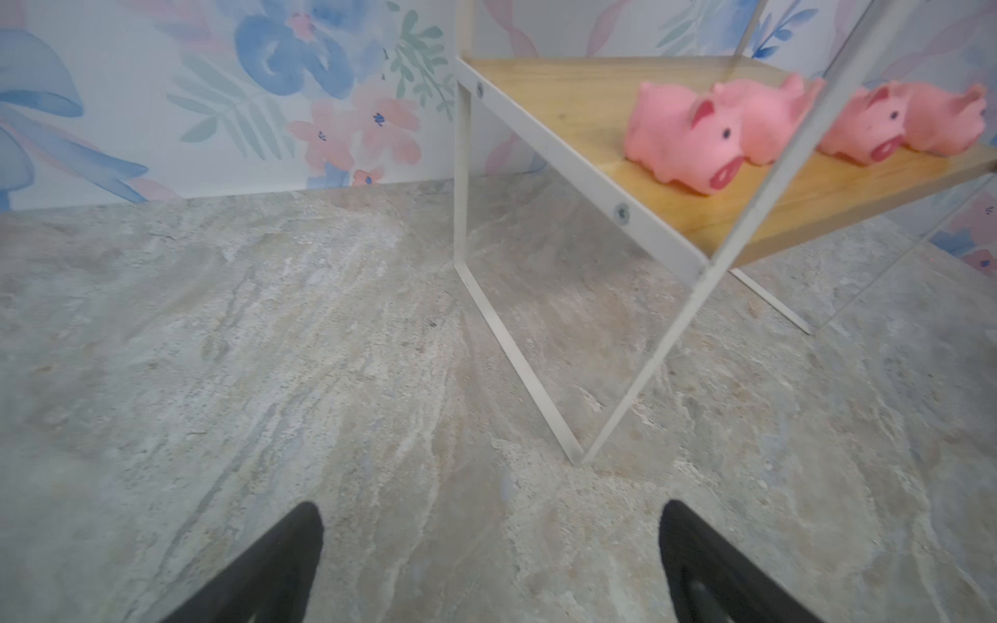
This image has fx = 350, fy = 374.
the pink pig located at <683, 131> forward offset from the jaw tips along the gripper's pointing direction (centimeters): 8.0
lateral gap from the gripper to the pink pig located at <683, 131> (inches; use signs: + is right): 2.8
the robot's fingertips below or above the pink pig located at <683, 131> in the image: below
